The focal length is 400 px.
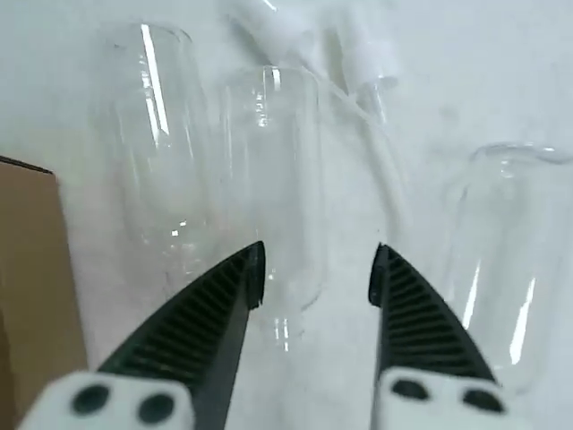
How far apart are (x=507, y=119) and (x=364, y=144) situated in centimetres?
6.8

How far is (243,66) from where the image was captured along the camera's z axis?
0.200 meters

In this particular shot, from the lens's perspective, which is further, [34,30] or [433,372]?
[34,30]

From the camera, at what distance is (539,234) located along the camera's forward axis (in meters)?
0.188

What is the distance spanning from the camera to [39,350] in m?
0.159

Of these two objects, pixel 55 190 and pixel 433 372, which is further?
pixel 55 190

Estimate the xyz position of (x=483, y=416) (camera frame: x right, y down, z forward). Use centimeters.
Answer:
(3.3, 3.5, 7.2)

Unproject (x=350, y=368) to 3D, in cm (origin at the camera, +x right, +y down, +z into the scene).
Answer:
(2.5, 7.1, 18.7)

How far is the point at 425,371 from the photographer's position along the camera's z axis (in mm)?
82

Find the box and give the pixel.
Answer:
(27, 270)

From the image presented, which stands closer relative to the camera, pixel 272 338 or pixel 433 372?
pixel 433 372

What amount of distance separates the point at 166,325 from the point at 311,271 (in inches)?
4.04

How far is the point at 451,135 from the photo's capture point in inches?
7.61

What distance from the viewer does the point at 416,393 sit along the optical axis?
0.076m

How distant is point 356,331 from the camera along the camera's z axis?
188 millimetres

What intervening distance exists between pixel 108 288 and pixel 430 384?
16.5 cm

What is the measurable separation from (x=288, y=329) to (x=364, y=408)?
0.161 feet

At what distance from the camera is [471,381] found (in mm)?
80
